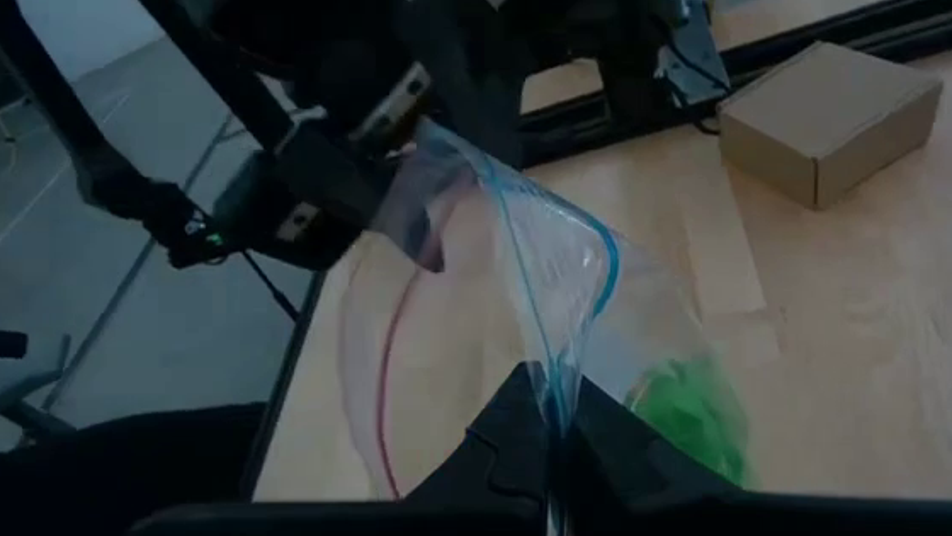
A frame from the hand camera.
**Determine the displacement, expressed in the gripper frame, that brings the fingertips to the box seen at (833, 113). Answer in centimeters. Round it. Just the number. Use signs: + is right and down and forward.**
24, -4, 32

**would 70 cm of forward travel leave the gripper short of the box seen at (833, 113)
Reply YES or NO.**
NO.

